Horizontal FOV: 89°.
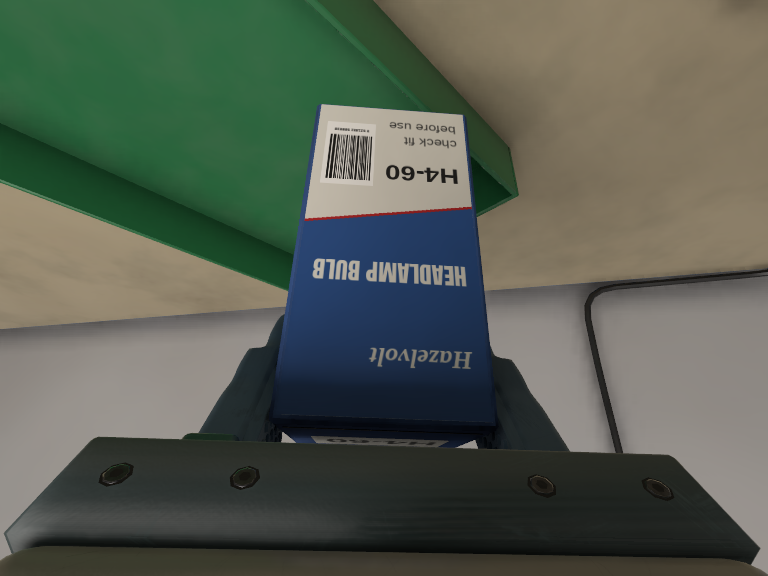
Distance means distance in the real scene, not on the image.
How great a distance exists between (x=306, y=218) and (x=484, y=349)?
0.224 feet

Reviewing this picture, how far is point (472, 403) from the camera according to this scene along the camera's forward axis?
102 millimetres

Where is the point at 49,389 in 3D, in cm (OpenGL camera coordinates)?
(-55.0, -16.7, -64.1)

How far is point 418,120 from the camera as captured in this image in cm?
15.1

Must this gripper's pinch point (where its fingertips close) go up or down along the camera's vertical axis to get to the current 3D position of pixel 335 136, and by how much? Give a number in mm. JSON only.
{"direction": "up", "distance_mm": 77}

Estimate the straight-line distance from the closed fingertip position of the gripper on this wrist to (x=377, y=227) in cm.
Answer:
5.5

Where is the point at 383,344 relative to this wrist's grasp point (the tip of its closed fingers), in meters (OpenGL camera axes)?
(0.002, 0.005, 0.054)

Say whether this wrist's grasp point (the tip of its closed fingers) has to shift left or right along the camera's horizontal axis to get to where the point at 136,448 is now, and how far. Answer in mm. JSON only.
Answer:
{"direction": "left", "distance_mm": 42}

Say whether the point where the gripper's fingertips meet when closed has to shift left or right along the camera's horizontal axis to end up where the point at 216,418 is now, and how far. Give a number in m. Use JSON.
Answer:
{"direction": "left", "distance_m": 0.039}

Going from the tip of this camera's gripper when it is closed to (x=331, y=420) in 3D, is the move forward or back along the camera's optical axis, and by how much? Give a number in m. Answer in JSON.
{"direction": "back", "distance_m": 0.064}

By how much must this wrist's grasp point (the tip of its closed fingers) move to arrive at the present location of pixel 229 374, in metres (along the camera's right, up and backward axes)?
(-0.231, -0.109, -0.425)

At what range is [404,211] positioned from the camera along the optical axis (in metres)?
0.130

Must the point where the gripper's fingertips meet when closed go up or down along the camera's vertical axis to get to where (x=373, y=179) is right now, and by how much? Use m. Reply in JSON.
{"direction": "up", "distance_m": 0.059}

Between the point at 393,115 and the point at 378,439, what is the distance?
0.386 ft

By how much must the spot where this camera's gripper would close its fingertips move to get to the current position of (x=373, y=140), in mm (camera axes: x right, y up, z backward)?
(-2, 76, 19)

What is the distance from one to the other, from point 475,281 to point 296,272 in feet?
0.179

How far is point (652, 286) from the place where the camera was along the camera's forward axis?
0.496m

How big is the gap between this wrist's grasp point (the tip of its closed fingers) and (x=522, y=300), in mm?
433

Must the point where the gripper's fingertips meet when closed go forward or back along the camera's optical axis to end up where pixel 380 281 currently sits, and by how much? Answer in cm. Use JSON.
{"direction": "back", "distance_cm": 4.5}

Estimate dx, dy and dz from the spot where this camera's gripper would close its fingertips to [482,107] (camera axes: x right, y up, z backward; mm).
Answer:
(73, 151, -118)
